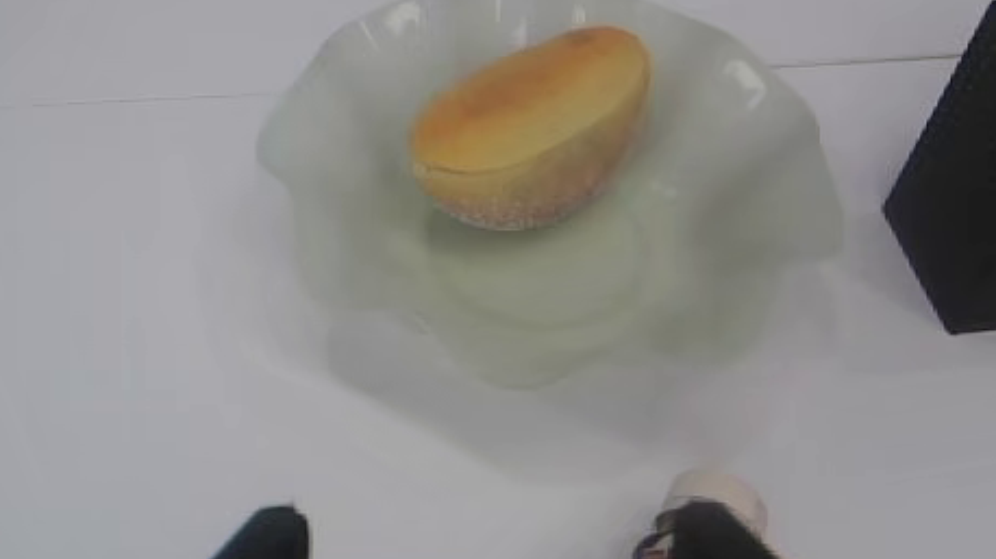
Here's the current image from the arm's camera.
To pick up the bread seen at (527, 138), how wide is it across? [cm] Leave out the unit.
6.6
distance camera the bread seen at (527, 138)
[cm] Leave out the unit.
40.1
